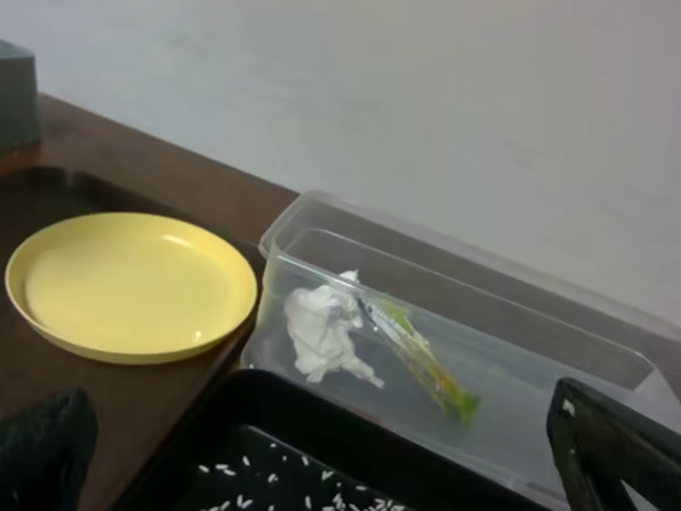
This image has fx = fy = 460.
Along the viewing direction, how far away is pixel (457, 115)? about 55.3 cm
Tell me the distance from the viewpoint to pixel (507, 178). about 56.6 cm
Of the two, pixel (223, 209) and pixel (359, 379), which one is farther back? pixel (223, 209)
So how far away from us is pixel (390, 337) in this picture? about 29.7 cm
